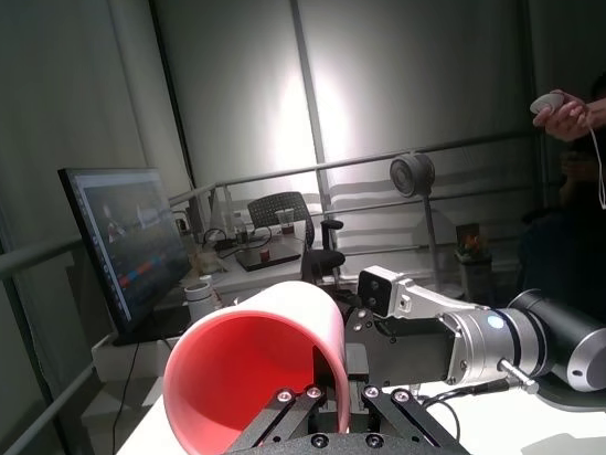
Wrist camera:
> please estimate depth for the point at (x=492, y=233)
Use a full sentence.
The point at (x=492, y=233) is at a depth of 309.9 cm.
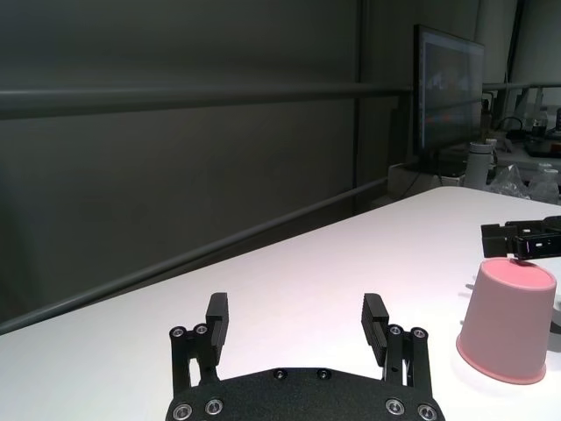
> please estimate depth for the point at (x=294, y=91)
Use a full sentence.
The point at (x=294, y=91) is at a depth of 85.7 cm.
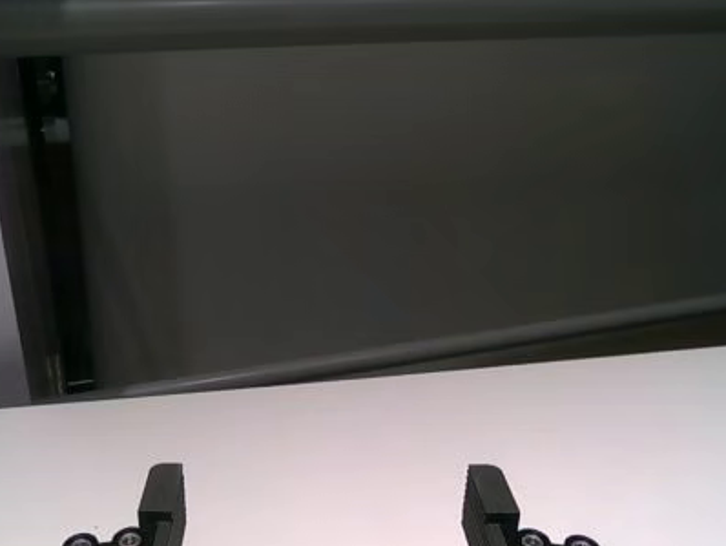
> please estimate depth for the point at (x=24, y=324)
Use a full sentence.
The point at (x=24, y=324) is at a depth of 49.5 cm.
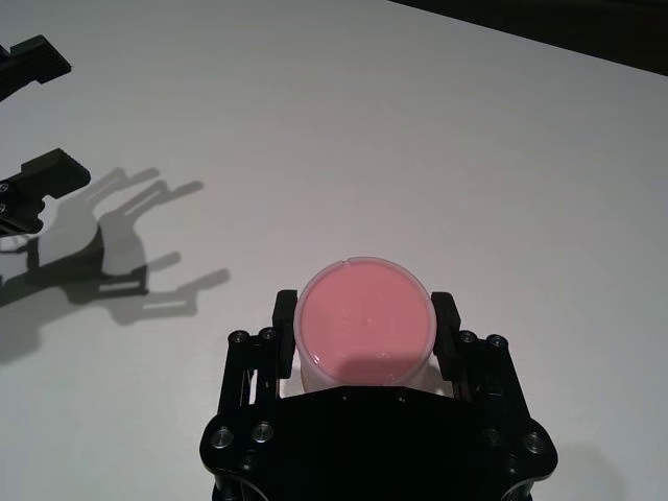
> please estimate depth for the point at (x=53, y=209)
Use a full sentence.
The point at (x=53, y=209) is at a depth of 32.2 cm.
